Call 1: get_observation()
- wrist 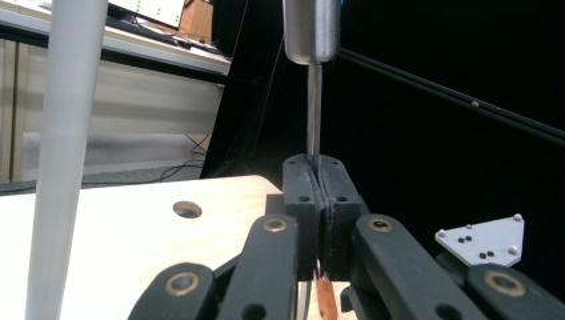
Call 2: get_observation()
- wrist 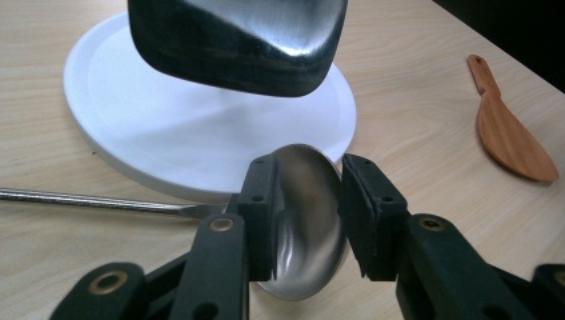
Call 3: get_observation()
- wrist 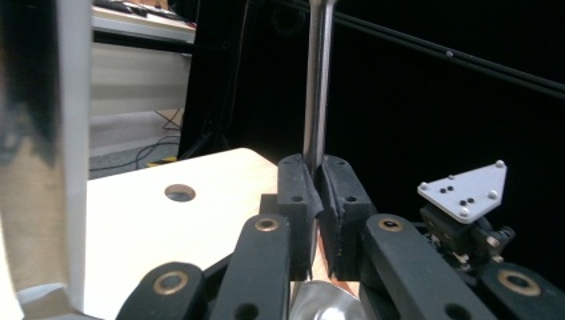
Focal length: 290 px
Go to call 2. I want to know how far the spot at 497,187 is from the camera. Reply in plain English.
The distance between the camera and the spot at 497,187 comes out to 9.6 inches.

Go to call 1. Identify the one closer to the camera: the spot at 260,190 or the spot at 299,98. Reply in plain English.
When the spot at 260,190 and the spot at 299,98 are compared by distance to the camera, the closer is the spot at 260,190.

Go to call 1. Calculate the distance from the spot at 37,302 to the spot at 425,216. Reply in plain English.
The real-world distance between the spot at 37,302 and the spot at 425,216 is approximately 45.5 inches.

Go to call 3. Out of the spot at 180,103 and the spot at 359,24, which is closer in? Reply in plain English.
Between the spot at 180,103 and the spot at 359,24, the one more in the foreground is the spot at 359,24.

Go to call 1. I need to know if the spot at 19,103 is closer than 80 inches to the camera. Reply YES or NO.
YES

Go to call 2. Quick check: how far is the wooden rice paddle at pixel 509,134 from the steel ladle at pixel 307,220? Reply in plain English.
The wooden rice paddle at pixel 509,134 and the steel ladle at pixel 307,220 sit about 11.4 inches from each other.

